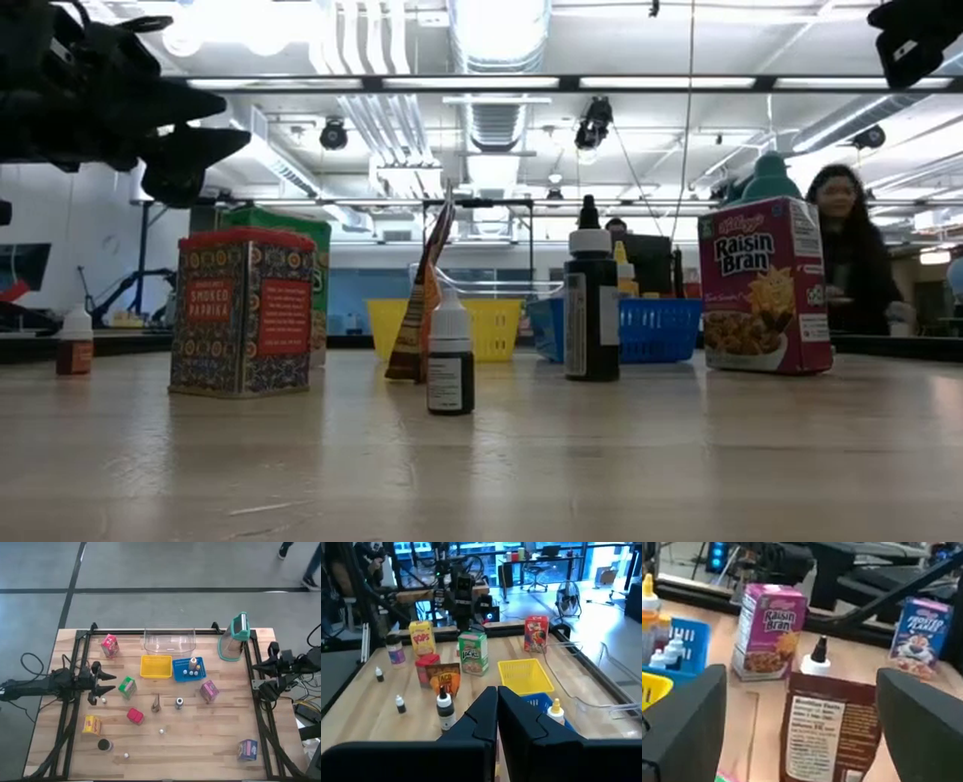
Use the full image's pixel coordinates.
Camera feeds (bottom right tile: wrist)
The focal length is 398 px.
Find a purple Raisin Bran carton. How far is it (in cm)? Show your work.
Position in the image: (772, 629)
Opposite edges: (736, 627), (798, 638)
Apparent size = sqrt((798 - 736)^2 + (638 - 627)^2) = 63 px
True size ≈ 8.6 cm
Distance from the camera = focal length * true size / apparent size = 398 * 8.6 / 63 = 54.3 cm
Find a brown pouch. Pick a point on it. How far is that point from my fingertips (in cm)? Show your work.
Where the fingertips would meet: pixel (803, 682), depth ≈ 11.0 cm
Brown pouch: pixel (819, 739), depth ≈ 29.7 cm
Forward = object depth - fingertip depth = 29.7 - 11.0 = 18.7 cm
Right of the fingertips ≈ 2.9 cm
Down from the fingertips ≈ 7.6 cm
Distance = sqrt(forward^2 + right^2 + down^2) = sqrt(18.7^2 + 2.9^2 + 7.6^2) = 20.4 cm
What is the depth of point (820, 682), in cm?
28.6
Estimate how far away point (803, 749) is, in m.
0.301
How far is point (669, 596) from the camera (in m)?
0.747
